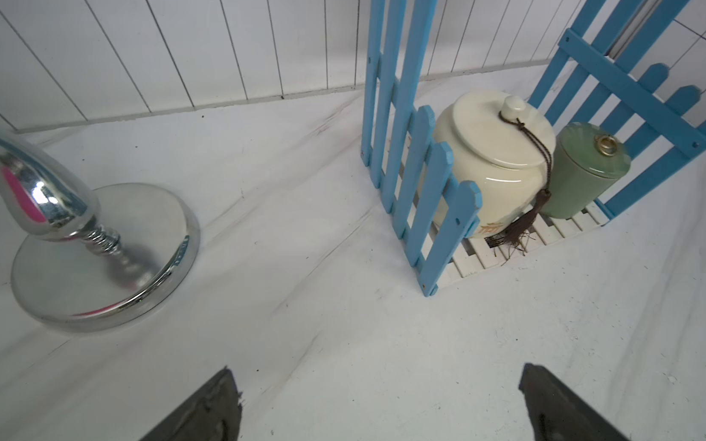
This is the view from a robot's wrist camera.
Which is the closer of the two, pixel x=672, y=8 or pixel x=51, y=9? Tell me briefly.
Pixel x=672, y=8, I think.
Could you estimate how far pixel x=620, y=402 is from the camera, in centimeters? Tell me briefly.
26.7cm from the camera.
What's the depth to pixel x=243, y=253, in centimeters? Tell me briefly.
It's 31.9cm away.
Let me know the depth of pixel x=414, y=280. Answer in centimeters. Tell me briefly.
Its depth is about 31.6cm.
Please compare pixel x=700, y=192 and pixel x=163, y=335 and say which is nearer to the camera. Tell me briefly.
Pixel x=163, y=335, by the look of it.
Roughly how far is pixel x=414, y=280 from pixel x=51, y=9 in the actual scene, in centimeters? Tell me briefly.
I'd say 47.1cm.
